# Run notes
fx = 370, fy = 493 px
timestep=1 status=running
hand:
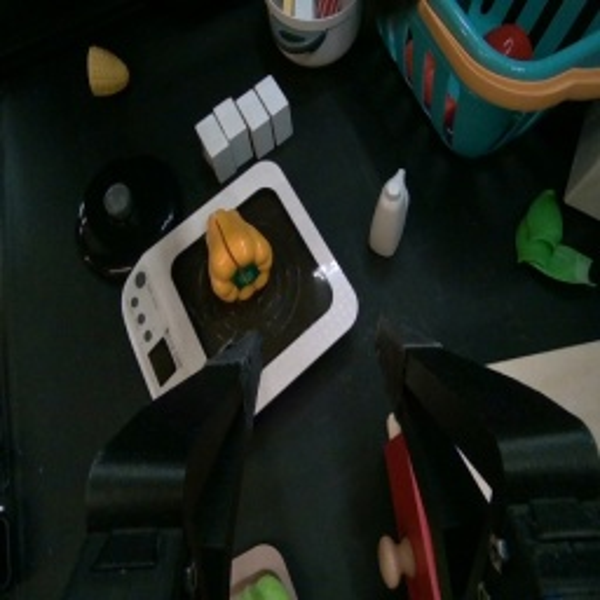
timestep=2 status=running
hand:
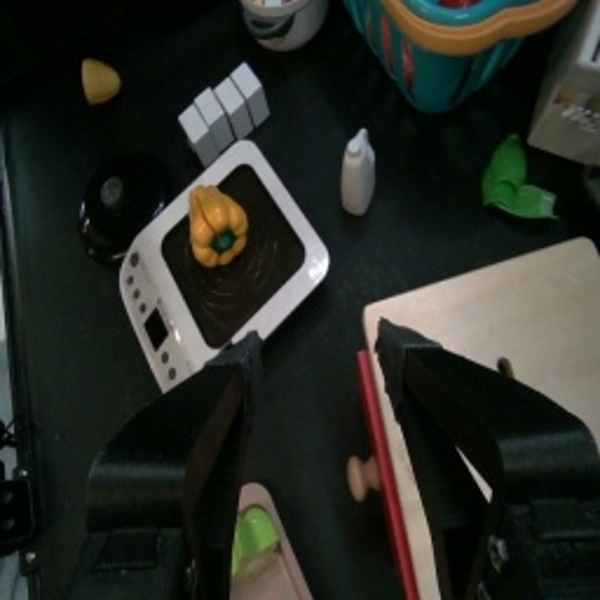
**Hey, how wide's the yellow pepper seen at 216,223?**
4.9 cm

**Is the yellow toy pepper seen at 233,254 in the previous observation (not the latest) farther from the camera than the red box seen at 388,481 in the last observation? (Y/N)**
Y

